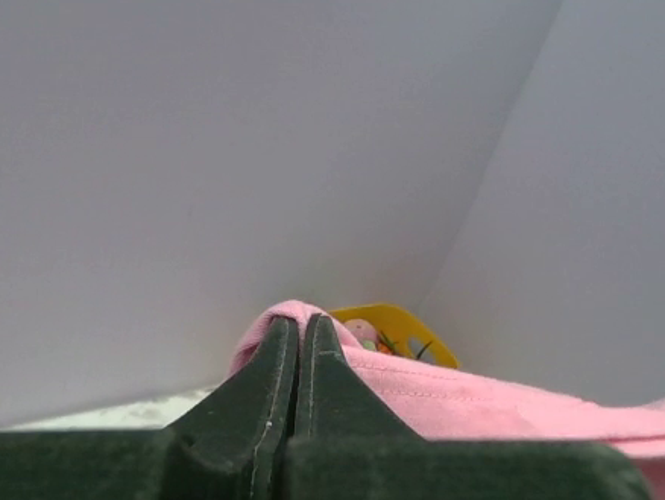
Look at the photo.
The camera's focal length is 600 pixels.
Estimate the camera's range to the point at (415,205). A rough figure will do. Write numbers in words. One hundred centimetres.
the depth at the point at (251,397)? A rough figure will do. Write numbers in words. Nine centimetres.
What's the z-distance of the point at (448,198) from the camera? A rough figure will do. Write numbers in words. One hundred four centimetres.
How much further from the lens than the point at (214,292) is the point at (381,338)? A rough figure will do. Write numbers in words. Twenty-one centimetres.
